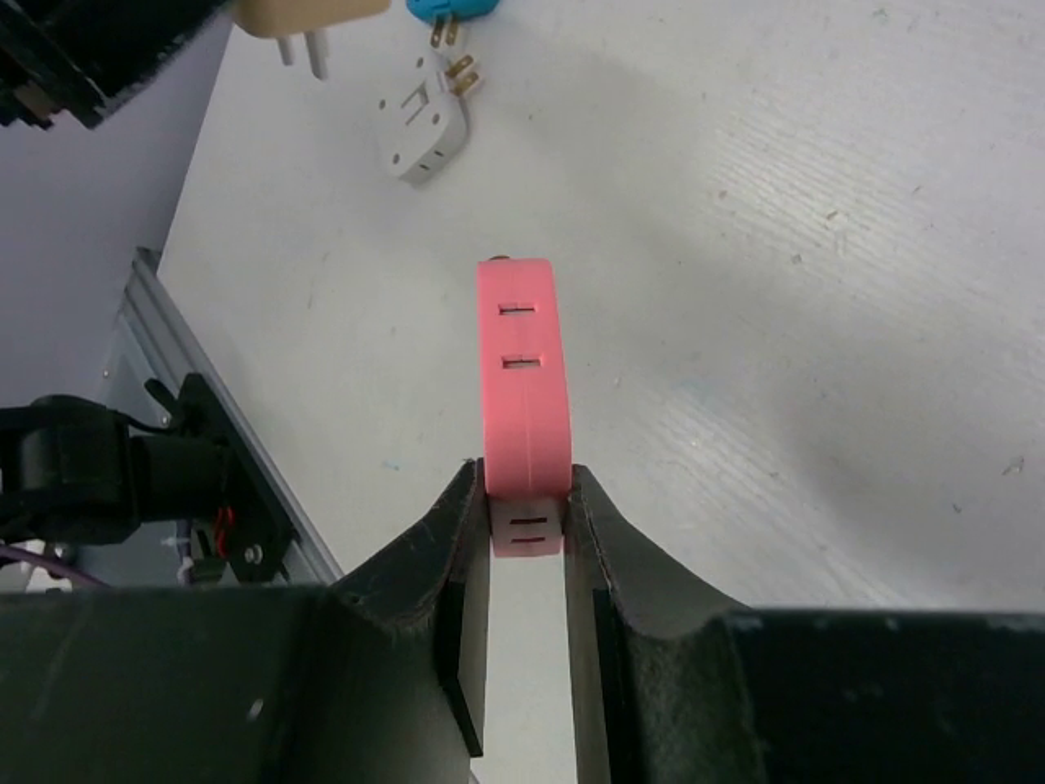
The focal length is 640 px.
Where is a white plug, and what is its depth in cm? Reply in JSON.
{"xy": [422, 126], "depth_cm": 35.0}
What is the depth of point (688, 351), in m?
0.261
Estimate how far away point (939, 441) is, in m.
0.204
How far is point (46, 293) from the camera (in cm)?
60.4
